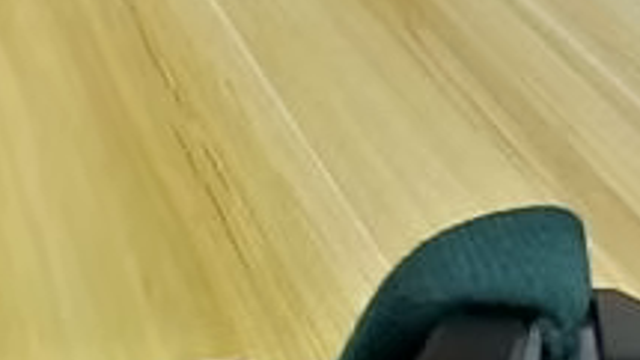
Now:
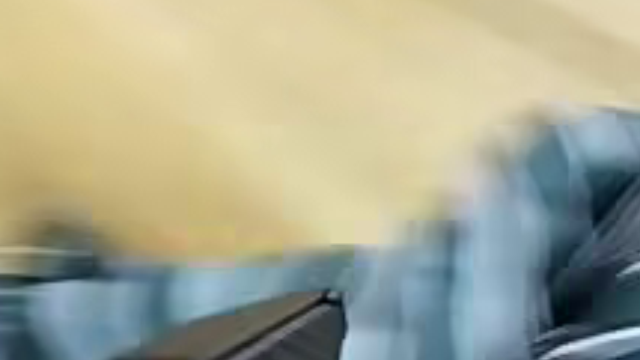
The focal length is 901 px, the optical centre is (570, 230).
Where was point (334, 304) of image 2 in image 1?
on the gripper
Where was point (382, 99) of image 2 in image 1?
hidden
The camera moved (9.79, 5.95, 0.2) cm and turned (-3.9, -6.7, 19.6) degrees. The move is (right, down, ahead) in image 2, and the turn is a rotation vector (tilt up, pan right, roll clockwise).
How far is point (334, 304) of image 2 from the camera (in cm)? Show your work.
In image 1: it moves with the camera, so can't triangulate
Depth by eye ≈ 9.8 cm
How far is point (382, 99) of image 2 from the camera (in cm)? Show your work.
In image 1: hidden, so can't triangulate
Depth by eye ≈ 34.7 cm
